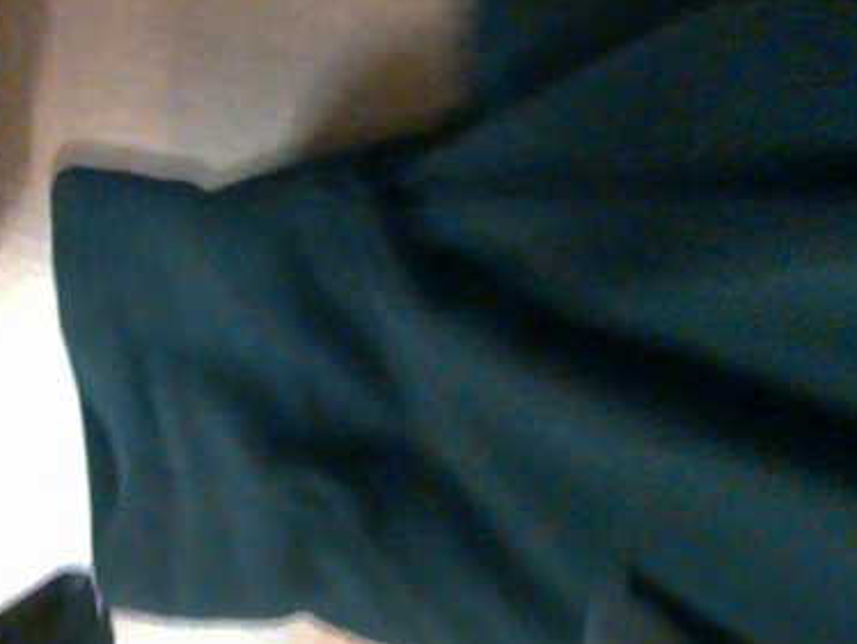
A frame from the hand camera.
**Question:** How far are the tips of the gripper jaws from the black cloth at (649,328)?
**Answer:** approximately 11.1 cm

